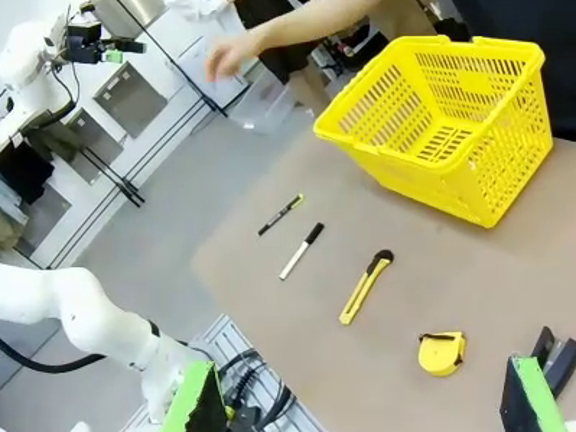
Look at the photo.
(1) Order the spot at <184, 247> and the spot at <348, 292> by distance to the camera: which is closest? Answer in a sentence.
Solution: It looks like the spot at <348, 292> is nearer.
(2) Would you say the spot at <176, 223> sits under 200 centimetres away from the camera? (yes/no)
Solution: no
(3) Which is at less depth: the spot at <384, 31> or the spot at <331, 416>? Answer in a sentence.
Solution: The spot at <331, 416> is nearer the lens.
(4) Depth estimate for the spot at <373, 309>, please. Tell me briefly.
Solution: Estimated at 81.8 centimetres.
